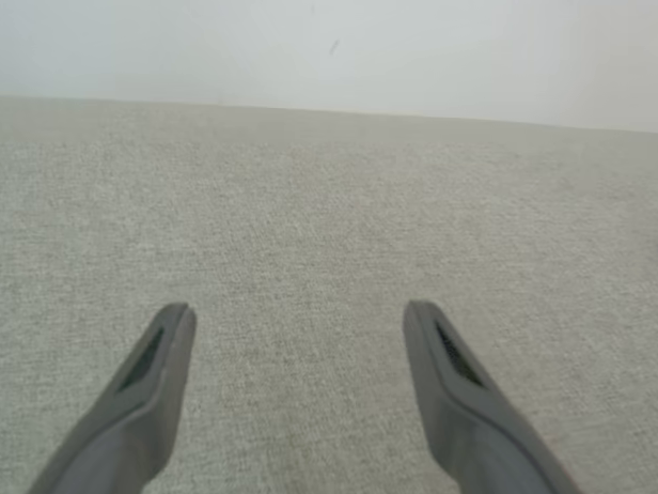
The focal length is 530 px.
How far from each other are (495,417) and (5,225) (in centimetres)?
19.1

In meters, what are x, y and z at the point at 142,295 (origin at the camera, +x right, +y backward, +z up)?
(-0.065, -0.179, -0.017)

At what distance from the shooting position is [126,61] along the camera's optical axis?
1.656 feet

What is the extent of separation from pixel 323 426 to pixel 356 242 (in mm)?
96

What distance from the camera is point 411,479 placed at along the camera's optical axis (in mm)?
150

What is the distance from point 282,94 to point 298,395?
0.483 m

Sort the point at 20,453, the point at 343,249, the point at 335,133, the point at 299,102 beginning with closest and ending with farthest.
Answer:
the point at 20,453 < the point at 343,249 < the point at 335,133 < the point at 299,102

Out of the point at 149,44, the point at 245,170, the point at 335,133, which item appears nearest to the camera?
the point at 245,170

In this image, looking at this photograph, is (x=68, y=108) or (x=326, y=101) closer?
(x=68, y=108)

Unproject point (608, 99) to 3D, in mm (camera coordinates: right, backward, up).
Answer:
(397, -779, 210)

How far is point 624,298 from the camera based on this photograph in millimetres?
247

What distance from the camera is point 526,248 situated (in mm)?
262

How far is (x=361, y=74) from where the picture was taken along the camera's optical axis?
61.1 cm

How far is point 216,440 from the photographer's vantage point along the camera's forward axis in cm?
14.4

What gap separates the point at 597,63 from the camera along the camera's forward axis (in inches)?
28.75

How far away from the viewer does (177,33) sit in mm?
508

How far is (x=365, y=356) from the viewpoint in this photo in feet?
0.593

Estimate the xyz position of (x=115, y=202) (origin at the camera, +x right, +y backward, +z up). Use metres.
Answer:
(-0.092, -0.219, 0.019)

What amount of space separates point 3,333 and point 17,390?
0.077ft

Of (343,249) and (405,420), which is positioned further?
(343,249)

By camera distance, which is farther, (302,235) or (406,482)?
(302,235)

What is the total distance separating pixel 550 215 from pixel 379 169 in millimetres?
96
